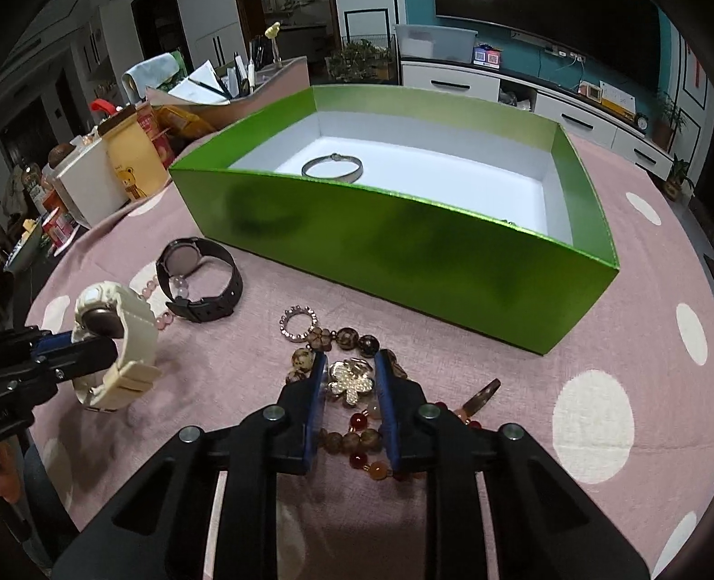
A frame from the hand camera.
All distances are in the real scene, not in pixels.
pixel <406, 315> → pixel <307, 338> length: 6cm
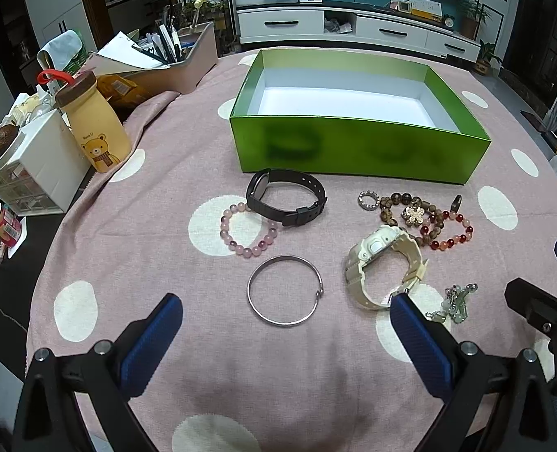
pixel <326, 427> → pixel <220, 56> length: 195cm
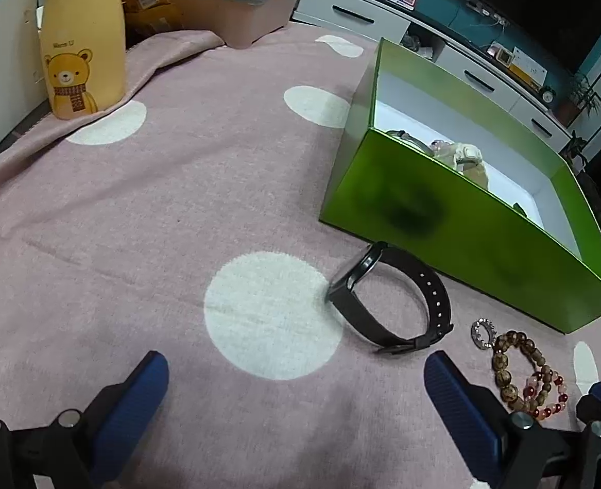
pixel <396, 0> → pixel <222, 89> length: 172cm
